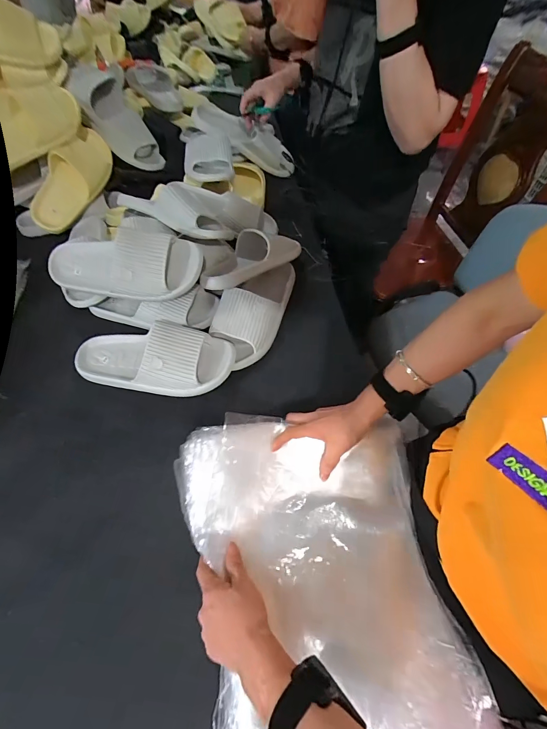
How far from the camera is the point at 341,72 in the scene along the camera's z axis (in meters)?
0.672

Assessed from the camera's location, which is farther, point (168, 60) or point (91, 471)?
point (168, 60)

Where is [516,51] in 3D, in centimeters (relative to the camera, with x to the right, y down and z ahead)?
(64.2, -82.8, 86.5)

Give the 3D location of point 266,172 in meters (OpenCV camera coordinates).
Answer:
(-0.021, -0.558, 0.950)

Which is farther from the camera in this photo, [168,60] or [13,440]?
[168,60]

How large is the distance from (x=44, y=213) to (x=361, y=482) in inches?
36.43

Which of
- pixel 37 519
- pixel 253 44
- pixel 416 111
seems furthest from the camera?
pixel 253 44

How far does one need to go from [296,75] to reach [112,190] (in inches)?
22.02

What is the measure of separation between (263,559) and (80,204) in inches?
36.20

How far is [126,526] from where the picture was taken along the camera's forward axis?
530 millimetres

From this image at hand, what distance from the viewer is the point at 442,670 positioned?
0.322 m

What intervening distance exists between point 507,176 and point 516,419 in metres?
1.212

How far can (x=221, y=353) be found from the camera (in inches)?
23.53

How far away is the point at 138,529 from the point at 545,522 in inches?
21.60

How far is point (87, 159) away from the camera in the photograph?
32.03 inches

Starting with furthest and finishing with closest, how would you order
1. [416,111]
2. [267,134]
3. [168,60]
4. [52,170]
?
[168,60], [267,134], [52,170], [416,111]

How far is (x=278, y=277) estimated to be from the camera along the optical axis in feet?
2.274

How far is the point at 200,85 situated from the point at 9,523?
212.0 centimetres

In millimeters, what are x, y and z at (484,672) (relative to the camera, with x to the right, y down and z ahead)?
(206, 301, 319)

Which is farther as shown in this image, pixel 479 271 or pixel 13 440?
pixel 479 271

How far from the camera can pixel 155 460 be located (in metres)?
0.558

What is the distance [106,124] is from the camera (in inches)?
33.80

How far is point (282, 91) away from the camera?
87.2cm
